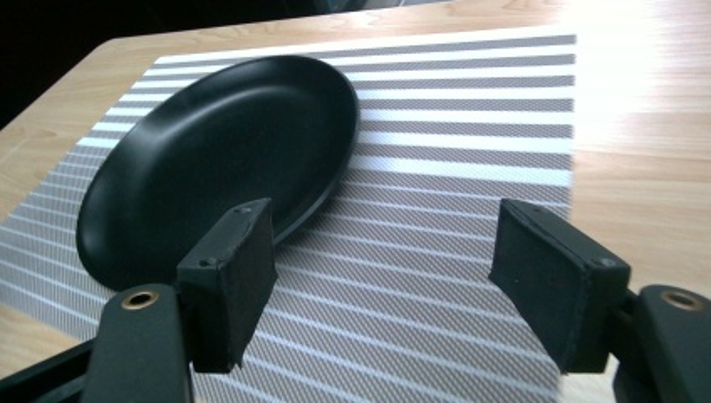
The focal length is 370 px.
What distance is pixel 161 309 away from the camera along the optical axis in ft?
0.209

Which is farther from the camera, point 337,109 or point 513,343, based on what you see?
point 337,109

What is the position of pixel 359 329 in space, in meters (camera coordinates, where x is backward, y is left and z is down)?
(-0.178, -0.002, 0.063)

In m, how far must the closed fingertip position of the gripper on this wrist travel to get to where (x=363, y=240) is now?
0.096

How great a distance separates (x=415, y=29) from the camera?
1.045ft

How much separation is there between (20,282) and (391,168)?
0.951ft

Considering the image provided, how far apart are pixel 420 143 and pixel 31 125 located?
485mm

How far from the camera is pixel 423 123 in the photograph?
248 mm

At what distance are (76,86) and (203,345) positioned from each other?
55.5cm

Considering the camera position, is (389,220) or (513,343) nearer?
(513,343)

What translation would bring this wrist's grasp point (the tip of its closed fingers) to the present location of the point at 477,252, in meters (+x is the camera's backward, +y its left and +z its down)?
(-0.071, -0.053, 0.019)

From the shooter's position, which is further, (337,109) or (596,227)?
(337,109)

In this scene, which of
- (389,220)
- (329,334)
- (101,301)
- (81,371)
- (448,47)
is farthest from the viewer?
(448,47)

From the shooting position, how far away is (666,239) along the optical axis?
6.32 inches

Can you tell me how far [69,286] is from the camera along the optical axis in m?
0.255

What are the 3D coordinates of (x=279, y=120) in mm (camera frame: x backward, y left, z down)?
(-279, 58, -62)

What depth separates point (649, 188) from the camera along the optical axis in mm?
176

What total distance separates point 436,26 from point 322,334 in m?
0.268

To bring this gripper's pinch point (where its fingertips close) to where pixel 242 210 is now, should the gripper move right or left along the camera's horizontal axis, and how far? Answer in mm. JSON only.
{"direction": "left", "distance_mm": 37}

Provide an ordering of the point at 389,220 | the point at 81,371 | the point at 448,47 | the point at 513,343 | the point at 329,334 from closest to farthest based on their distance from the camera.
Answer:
the point at 81,371 → the point at 513,343 → the point at 329,334 → the point at 389,220 → the point at 448,47

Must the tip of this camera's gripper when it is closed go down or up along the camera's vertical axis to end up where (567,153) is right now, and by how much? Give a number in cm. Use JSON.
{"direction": "up", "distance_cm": 3.3}

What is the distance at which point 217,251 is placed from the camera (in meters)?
0.073

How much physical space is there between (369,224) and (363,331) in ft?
0.201

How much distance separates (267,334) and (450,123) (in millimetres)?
170

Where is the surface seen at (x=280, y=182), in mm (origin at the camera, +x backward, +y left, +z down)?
(-239, 49, -12)

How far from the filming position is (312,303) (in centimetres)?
19.4

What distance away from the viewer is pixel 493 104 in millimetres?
238
